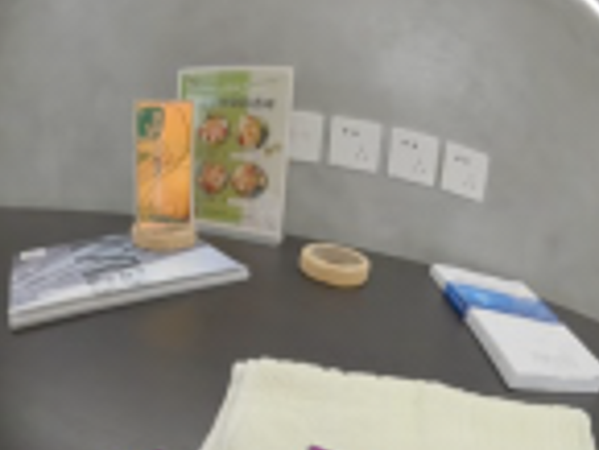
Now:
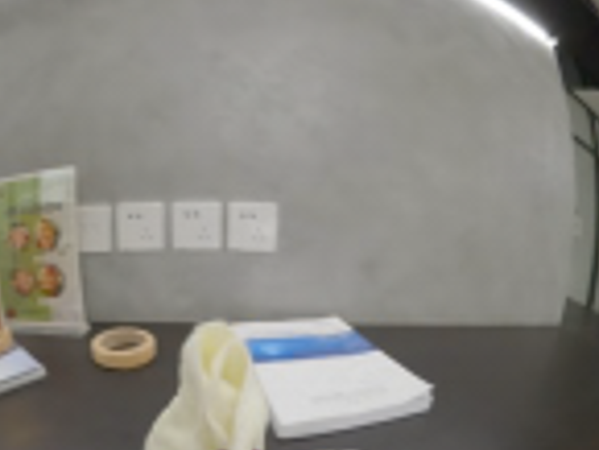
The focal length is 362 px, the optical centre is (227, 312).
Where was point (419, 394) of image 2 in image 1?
[597, 375]
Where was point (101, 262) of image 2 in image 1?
[306, 172]
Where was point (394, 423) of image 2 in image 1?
[580, 395]
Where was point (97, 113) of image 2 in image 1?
[313, 23]
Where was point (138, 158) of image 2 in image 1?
[358, 76]
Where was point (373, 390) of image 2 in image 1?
[569, 359]
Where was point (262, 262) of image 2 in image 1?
[468, 209]
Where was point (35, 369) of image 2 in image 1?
[234, 269]
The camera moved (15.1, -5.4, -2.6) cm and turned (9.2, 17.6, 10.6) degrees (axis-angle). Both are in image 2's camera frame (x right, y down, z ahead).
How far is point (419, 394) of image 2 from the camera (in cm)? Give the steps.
In image 1: (597, 375)
Lens distortion: too large to triangulate
Estimated depth ≈ 40.7 cm
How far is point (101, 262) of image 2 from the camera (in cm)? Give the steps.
In image 1: (306, 172)
Lens distortion: too large to triangulate
Estimated depth ≈ 66.1 cm
